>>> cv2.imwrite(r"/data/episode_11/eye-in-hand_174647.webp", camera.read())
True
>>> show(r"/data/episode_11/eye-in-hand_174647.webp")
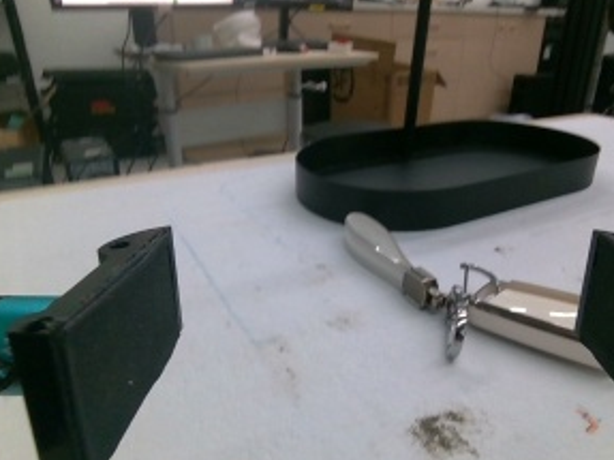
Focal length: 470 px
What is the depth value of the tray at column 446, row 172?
44 centimetres
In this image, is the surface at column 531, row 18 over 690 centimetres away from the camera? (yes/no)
No
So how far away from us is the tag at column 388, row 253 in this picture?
26 centimetres
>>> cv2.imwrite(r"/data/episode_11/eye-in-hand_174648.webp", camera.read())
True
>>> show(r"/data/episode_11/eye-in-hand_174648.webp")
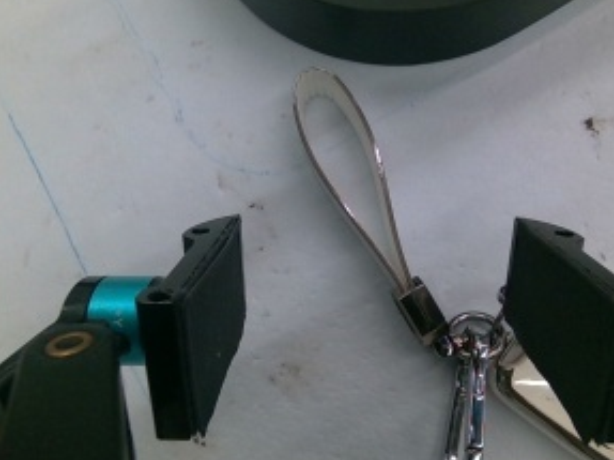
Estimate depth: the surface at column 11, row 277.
16 centimetres
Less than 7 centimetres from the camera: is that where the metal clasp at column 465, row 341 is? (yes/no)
No
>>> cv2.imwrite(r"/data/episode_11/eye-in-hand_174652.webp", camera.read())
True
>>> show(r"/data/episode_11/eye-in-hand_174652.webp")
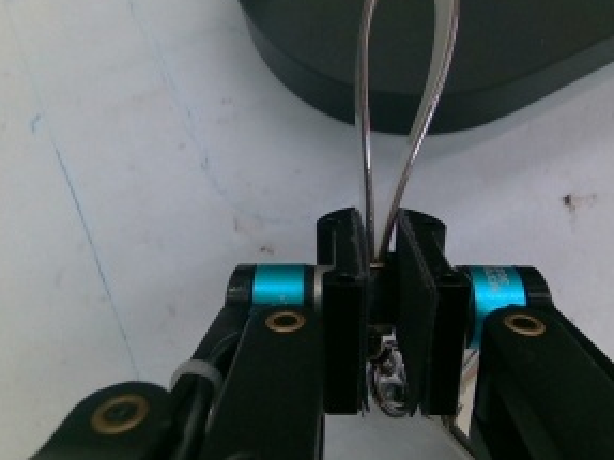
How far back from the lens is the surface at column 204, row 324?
17 centimetres
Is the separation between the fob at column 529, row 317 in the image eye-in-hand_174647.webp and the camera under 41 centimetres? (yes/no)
Yes
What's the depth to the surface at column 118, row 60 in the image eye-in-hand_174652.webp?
21 centimetres
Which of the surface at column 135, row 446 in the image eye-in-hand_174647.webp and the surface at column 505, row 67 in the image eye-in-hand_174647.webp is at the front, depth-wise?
The surface at column 135, row 446 in the image eye-in-hand_174647.webp
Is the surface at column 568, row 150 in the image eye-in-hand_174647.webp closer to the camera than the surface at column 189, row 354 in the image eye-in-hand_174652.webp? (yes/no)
No
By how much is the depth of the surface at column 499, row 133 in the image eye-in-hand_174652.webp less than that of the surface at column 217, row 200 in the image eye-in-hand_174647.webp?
20 centimetres
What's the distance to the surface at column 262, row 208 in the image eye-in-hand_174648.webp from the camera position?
16 centimetres
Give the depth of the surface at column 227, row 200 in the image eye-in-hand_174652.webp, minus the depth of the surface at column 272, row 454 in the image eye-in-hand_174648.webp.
4 centimetres
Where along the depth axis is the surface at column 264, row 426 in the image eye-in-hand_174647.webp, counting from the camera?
17 centimetres
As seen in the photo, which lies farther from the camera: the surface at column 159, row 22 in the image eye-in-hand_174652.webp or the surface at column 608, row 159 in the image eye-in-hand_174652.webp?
The surface at column 159, row 22 in the image eye-in-hand_174652.webp
